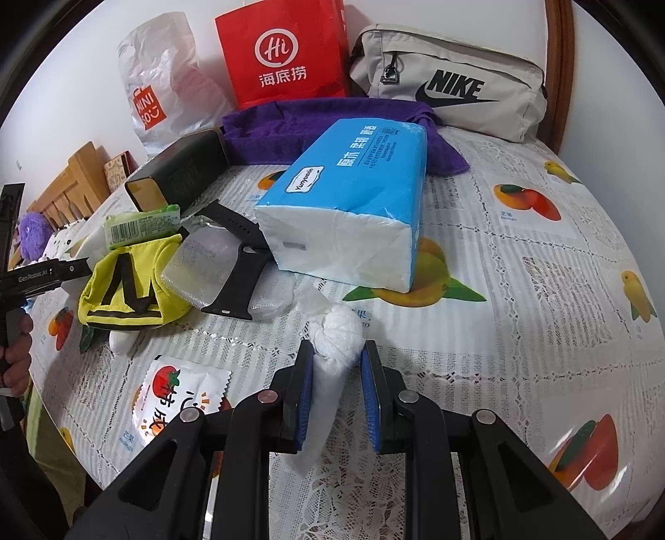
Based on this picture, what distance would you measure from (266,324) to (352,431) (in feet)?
0.26

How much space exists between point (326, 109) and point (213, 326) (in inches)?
16.46

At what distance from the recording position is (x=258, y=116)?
40.4cm

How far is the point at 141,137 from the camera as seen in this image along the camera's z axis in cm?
39.4

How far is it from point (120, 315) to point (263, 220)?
0.406 ft

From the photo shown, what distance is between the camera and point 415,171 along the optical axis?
13.7cm

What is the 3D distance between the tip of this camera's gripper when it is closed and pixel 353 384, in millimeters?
18

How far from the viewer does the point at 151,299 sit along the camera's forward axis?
0.14 meters

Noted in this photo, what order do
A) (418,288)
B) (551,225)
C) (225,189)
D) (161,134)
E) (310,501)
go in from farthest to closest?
(161,134) > (225,189) > (551,225) > (418,288) > (310,501)

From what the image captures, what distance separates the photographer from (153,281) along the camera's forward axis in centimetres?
13.3

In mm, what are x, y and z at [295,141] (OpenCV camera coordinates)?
(-47, -158, 253)

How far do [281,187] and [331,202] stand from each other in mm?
36

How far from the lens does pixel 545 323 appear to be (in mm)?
124

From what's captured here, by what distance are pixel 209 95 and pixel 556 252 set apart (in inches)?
24.07

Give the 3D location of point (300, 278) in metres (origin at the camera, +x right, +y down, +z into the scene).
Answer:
(-0.025, -0.003, 0.166)

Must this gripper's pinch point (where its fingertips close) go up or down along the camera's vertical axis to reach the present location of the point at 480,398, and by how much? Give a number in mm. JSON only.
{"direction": "down", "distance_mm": 22}

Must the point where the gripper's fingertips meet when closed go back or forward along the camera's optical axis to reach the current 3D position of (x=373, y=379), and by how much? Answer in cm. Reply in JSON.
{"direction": "back", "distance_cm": 4.2}

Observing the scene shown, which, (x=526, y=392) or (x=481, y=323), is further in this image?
(x=481, y=323)

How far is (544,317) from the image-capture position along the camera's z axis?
127 millimetres

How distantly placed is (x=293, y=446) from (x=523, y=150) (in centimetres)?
47.0

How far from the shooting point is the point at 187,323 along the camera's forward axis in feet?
0.50

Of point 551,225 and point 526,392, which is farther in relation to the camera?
point 551,225

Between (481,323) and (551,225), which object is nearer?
(481,323)

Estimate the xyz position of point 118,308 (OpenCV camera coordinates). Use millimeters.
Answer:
(-156, 19, 132)

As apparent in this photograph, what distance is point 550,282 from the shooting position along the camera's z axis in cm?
14.2

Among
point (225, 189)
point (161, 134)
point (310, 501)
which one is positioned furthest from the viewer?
point (161, 134)

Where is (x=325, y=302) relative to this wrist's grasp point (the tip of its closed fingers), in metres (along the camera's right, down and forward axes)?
(-0.009, -0.025, 0.021)
